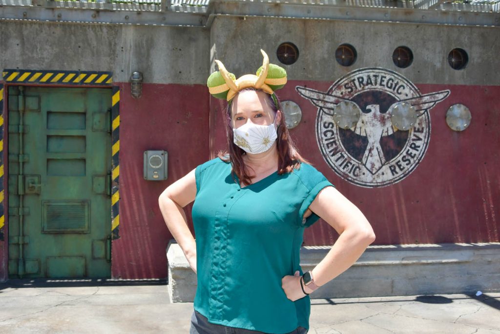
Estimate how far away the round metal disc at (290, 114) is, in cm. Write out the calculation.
Endpoints: (287, 100), (294, 127)
Actual size ≈ 33.7 cm
Apparent size = √((294 - 287)² + (127 - 100)²) = 28 px
Focal length ≈ 610 px
Distance = focal length · actual size / apparent size = 610 · 33.7 / 28 = 734.2 cm
